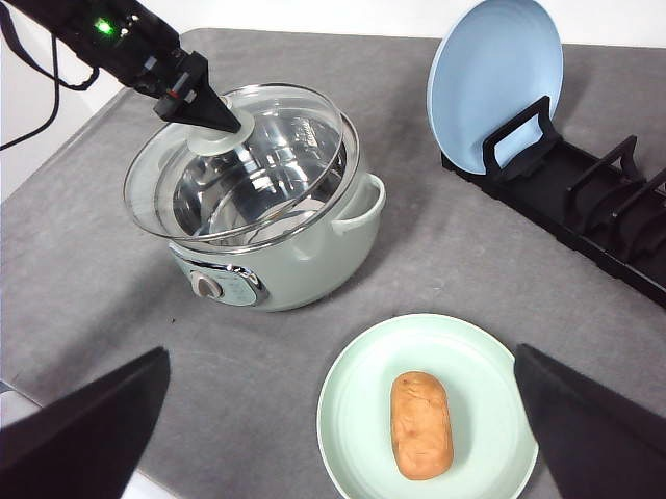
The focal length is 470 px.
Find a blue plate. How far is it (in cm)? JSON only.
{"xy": [493, 77], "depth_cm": 57.0}
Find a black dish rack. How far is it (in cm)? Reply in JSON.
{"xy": [584, 203], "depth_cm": 53.8}
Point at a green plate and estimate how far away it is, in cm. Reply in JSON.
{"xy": [359, 416], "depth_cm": 46.0}
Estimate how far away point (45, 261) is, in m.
0.72
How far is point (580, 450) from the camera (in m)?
0.09
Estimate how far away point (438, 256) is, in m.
0.56
